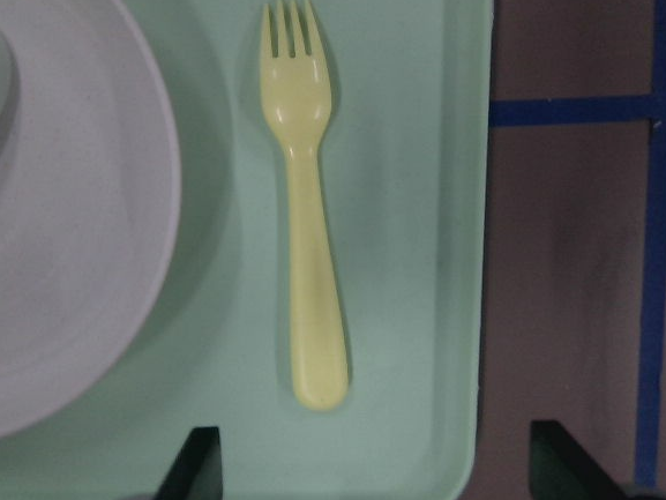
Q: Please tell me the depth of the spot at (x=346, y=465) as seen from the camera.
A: It's roughly 8.6 inches from the lens.
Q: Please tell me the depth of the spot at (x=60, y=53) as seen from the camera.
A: It's roughly 7.7 inches from the lens.
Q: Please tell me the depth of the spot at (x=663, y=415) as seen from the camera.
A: It's roughly 8.7 inches from the lens.
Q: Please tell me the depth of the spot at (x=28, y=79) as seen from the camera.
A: It's roughly 7.7 inches from the lens.
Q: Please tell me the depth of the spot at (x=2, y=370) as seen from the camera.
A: It's roughly 8.3 inches from the lens.
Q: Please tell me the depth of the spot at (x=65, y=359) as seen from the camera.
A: It's roughly 8.2 inches from the lens.
